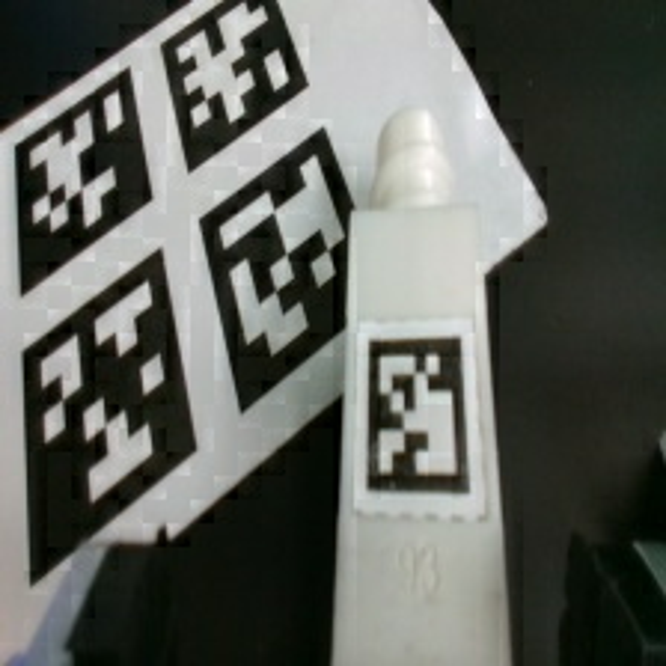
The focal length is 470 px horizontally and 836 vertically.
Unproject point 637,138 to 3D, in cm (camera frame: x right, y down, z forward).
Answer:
(9.4, -3.3, 14.8)

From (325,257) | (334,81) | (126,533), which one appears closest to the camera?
(126,533)

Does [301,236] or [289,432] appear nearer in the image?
[289,432]

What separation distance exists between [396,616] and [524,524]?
48 millimetres

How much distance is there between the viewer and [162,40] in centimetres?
19.5

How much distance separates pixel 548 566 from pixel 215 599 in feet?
0.267

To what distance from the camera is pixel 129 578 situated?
7.5 centimetres

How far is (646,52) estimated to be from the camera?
0.159 metres

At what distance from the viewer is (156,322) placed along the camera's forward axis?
14.9cm

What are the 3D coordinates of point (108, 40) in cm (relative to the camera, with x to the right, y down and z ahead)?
(-9.8, -6.9, 20.1)

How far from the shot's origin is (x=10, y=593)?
0.127 m

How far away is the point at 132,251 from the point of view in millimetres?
160

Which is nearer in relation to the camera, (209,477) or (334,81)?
(209,477)

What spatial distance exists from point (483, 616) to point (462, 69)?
4.67 inches

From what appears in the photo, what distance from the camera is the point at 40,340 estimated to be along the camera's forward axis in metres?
0.153

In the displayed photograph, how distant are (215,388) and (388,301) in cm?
6.0

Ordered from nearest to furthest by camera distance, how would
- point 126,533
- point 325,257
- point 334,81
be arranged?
1. point 126,533
2. point 325,257
3. point 334,81

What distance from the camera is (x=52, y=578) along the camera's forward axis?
0.415ft

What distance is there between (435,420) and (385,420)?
0.033 ft

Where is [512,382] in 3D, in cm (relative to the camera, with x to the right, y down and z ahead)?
(4.7, 0.8, 12.7)

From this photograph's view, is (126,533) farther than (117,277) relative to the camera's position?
No

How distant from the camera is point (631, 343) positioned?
0.414 ft
